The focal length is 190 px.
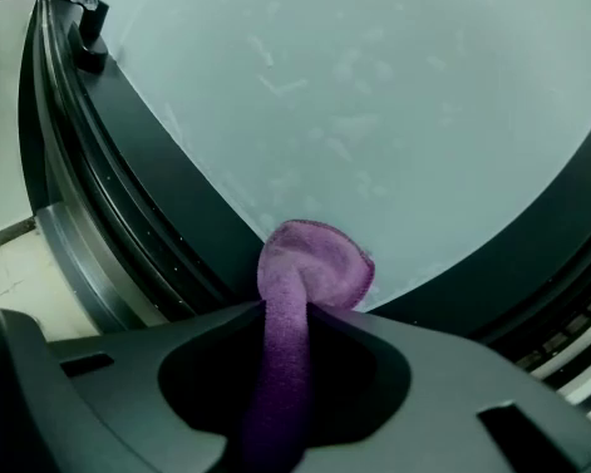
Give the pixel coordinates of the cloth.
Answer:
(315, 267)

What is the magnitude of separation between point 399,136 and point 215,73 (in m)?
0.13

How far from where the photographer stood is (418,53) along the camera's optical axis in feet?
0.21

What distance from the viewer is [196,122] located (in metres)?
0.12

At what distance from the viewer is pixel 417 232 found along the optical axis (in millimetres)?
110

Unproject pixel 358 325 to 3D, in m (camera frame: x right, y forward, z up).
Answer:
(0.027, 0.077, -0.039)

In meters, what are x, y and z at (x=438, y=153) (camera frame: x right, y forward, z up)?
(0.082, 0.086, 0.045)

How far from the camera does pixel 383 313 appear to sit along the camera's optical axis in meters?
0.14

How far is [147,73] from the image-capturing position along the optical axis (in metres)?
0.11

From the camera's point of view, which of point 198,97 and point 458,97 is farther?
point 198,97

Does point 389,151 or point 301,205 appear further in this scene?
point 301,205

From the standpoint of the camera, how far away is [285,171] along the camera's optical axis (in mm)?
118

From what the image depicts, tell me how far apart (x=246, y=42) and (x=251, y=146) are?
72mm

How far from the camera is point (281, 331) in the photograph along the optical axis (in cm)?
10.0

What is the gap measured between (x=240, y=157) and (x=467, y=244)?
167 millimetres

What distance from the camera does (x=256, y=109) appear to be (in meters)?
0.10

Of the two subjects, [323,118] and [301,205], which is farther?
[301,205]

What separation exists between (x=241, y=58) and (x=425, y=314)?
0.746ft
